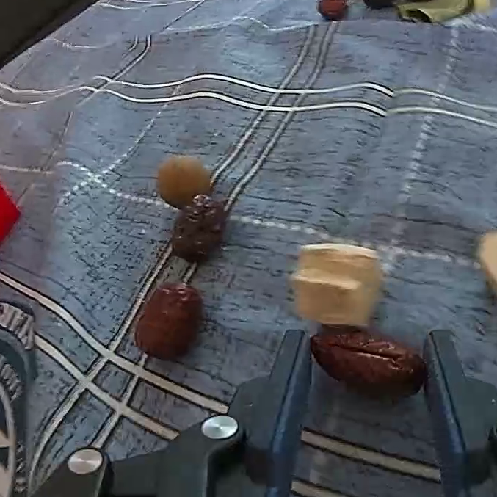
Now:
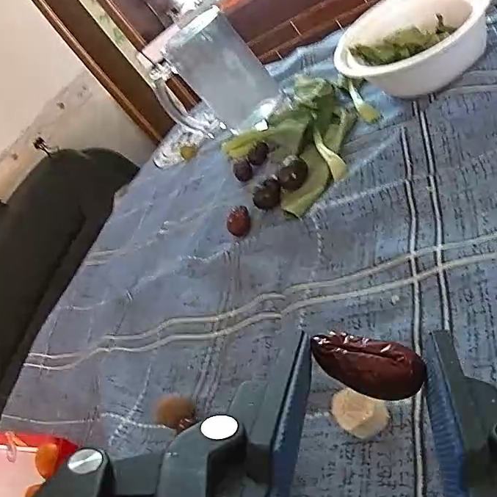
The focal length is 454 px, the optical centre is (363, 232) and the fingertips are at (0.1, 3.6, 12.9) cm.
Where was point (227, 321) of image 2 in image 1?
[294, 98]
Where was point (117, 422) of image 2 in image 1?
[81, 176]
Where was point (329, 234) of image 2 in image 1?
[466, 57]
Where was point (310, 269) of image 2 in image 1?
[438, 81]
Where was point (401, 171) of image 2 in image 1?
out of view
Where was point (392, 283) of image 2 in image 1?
out of view
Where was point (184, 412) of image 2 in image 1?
[195, 188]
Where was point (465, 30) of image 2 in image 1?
out of view
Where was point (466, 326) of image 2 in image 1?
out of view
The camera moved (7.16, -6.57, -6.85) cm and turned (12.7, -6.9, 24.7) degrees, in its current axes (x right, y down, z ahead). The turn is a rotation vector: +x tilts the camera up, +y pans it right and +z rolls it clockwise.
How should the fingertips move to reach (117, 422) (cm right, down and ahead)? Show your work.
Same point in image 1: (81, 176)
Lens distortion: too large to triangulate
Depth ≈ 27.3 cm
Right of the camera ≈ -17.9 cm
Down from the camera ≈ 13.8 cm
Offset = (right, down, depth) - fingertips = (-17.9, 13.8, 27.3) - (0.1, 3.6, 12.9) = (-18.0, 10.2, 14.4) cm
If I closed now, would that point be between the fingertips? no
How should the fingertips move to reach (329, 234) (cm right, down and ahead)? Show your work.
Same point in image 1: (466, 57)
Lens distortion: large, but it mostly cancels out here
Corrected for the turn = (466, 57) rotated by (-12.7, 6.9, -24.7) degrees = (455, 123)
Disparity in x = 455 - 329 = 126 px
Pixels from centre = 455 - 363 = 92 px
Depth = (focal length × move right - pixels from centre × move ahead) / disparity = (454 × 7.16 - 92 × (-6.85)) / 126 = (3250.64 - (-630.2)) / 126 = 3880.84 / 126 = 30.8 cm
Right of the camera = (x - centre x) × depth / focal length = (329 - 363) × 30.8 / 454 = -2.3 cm
Down from the camera = (y - centre y) × depth / focal length = (234 - 232) × 30.8 / 454 = 0.1 cm
Offset = (right, down, depth) - fingertips = (-2.3, 0.1, 30.8) - (0.1, 3.6, 12.9) = (-2.4, -3.5, 17.9) cm
If I closed now, would that point be between the fingertips? no
